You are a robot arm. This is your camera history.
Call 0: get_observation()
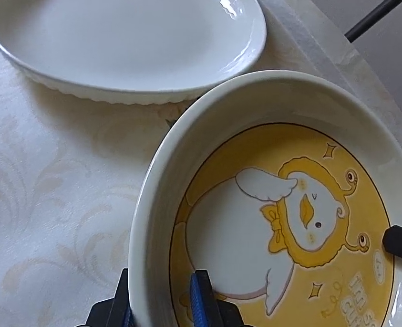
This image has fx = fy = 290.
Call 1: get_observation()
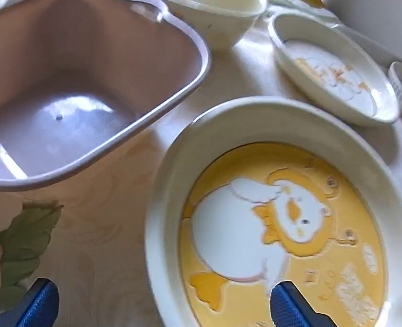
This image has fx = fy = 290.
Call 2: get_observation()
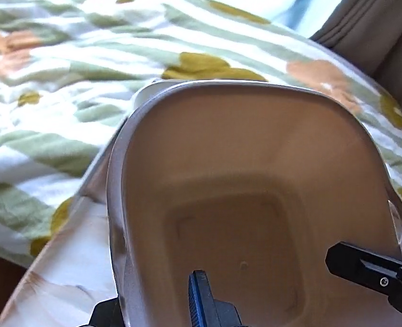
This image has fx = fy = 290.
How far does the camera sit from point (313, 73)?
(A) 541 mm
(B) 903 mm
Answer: (B)
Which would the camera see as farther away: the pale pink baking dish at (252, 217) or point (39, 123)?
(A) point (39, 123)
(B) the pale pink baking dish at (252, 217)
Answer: (A)
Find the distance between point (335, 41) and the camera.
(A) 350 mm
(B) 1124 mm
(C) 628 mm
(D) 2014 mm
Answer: (B)
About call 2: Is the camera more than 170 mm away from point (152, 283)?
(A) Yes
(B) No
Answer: (B)
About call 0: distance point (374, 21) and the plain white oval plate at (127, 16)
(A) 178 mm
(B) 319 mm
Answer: (B)
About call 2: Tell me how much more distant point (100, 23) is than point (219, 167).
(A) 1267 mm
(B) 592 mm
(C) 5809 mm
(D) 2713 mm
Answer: (B)
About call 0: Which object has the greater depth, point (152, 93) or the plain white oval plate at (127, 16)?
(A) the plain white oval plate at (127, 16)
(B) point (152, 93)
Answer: (A)
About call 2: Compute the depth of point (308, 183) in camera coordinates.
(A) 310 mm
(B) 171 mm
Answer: (B)
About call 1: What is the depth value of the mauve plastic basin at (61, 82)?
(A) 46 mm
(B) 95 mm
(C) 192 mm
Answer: (C)
